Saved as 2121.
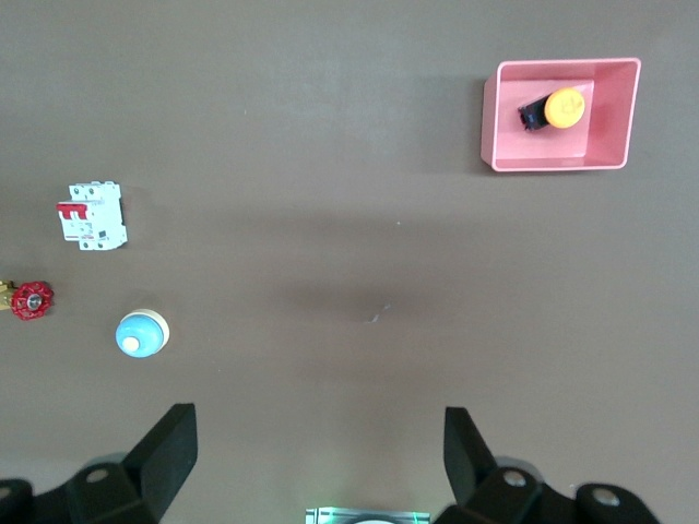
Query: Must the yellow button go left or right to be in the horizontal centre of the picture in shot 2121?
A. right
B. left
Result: B.
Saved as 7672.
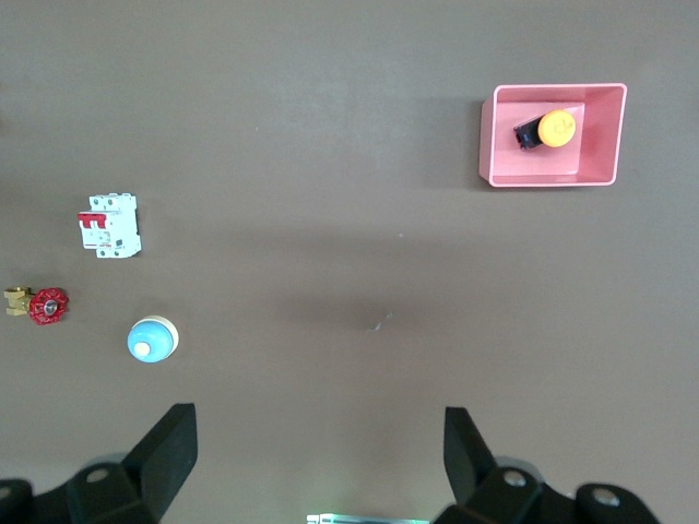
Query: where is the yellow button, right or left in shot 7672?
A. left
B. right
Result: B.
